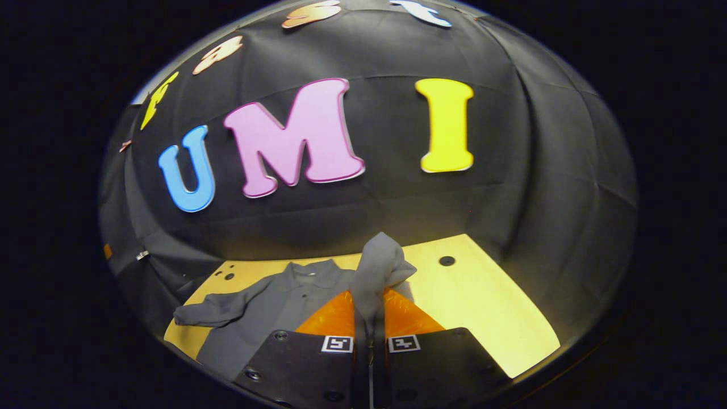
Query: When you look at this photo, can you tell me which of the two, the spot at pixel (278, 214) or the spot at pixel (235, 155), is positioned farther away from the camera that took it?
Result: spot at pixel (278, 214)
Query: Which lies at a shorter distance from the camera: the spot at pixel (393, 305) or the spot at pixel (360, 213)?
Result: spot at pixel (393, 305)
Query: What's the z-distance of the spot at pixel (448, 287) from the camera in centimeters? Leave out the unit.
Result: 38.7
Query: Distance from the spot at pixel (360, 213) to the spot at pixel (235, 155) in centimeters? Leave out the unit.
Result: 40.9
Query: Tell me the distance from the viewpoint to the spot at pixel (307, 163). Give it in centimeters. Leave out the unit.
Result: 42.4
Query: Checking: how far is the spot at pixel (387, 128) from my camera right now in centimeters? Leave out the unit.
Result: 39.9
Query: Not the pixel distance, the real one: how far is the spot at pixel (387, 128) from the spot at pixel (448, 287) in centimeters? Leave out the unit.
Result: 47.3
